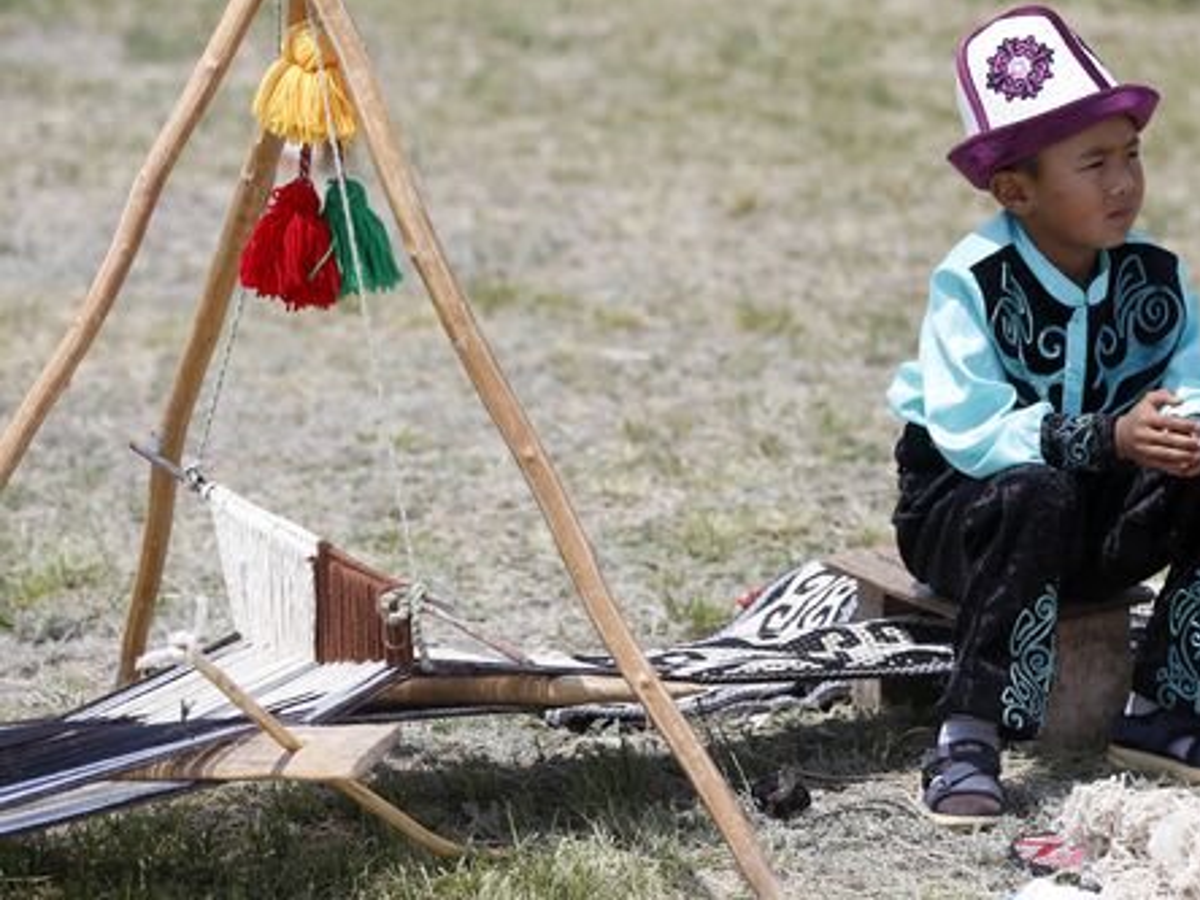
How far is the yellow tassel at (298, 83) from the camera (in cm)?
769.5
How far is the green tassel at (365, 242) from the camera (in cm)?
800.8
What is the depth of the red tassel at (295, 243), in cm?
798.4
